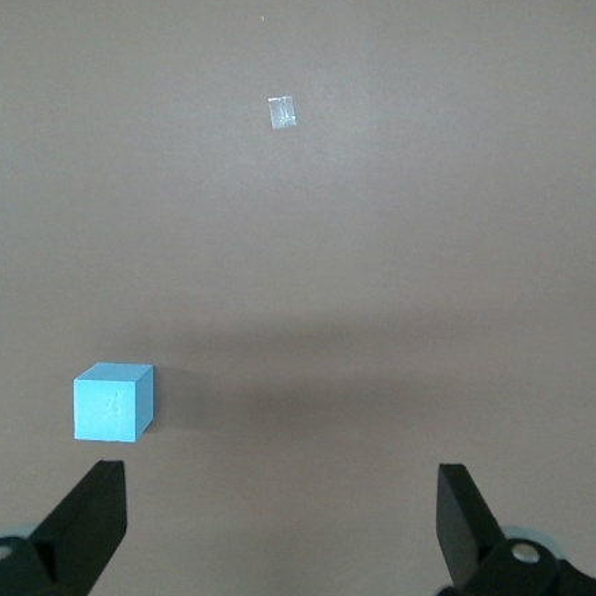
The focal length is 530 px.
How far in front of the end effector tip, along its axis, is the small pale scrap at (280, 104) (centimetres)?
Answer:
38cm ahead.
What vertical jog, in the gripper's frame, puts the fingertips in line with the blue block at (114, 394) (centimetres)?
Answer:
The gripper should go 8cm down.
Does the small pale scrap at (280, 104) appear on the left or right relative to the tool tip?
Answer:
Should be left.
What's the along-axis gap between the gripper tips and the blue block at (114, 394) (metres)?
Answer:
About 0.34m along the axis.
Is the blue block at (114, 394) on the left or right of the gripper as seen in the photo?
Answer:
Hmm, left.
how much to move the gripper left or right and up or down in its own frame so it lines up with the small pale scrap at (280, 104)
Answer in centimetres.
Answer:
Move 3cm left and 20cm up.
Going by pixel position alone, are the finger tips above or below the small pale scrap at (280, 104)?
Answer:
In the picture, the finger tips are below the small pale scrap at (280, 104).
